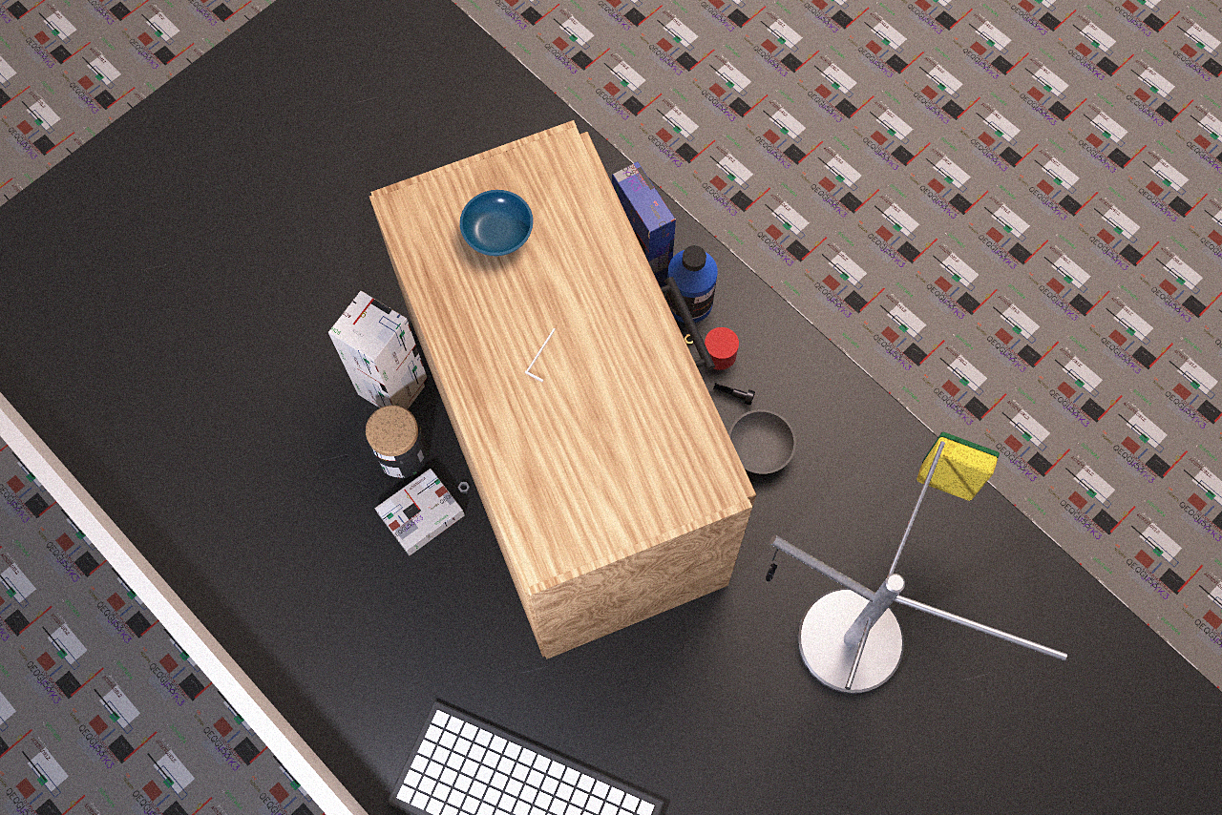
deeper of the bowl at column 496, row 222 and the bottle at column 693, row 282 = bottle
closest to lens, the bolt at column 737, row 393 or the sponge at column 958, row 467 = sponge
range to point column 431, row 814 (m) = 1.65
distance camera to point column 529, row 540 (m) = 1.42
camera-to-point column 1105, row 35 distance (m) = 2.86
distance from the bottle at column 693, row 282 to point column 714, row 360 (m) = 0.11
sensor-to-point column 567, row 799 distance (m) = 1.65
